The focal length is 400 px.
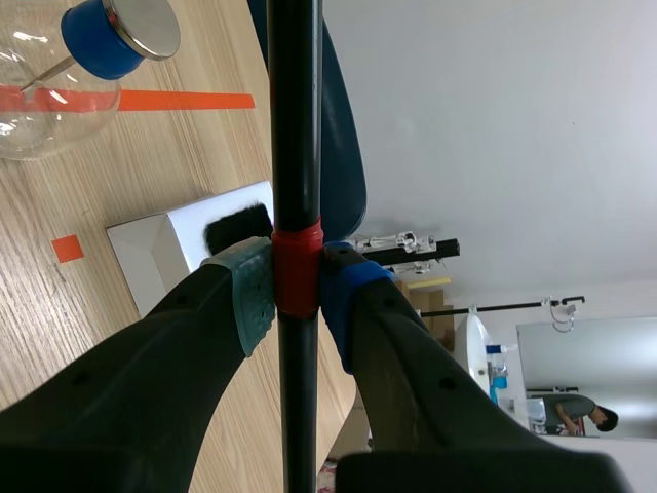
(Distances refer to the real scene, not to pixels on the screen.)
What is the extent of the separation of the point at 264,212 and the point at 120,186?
136 millimetres

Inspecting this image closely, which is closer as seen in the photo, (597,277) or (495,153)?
(495,153)

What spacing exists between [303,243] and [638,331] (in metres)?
2.774

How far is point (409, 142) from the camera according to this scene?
1.575 meters

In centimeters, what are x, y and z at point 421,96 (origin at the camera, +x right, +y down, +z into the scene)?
(30.2, -51.8, 139.8)

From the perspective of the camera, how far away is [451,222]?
1.960m

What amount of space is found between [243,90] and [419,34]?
0.878 meters

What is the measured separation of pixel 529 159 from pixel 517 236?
1.751 feet

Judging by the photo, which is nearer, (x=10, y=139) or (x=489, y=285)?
(x=10, y=139)

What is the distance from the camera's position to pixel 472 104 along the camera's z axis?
139.3cm

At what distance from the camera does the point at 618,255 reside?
2.004m

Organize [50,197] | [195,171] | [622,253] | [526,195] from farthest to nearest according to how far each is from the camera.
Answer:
[622,253] → [526,195] → [195,171] → [50,197]

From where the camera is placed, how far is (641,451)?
2062 mm

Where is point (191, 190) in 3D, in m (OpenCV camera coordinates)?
(-0.160, -0.060, 0.446)

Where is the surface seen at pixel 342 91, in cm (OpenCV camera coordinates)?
(1.3, -26.6, 70.0)

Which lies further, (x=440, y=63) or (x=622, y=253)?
(x=622, y=253)

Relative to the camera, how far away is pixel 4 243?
27.8 centimetres

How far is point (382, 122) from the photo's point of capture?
1.515 metres

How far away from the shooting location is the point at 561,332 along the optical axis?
2.391 m

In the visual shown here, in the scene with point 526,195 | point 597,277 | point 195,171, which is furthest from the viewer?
point 597,277

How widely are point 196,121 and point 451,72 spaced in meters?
1.086

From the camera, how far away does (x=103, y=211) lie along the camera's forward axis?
1.143 ft

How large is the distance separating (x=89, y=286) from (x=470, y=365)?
2.091m
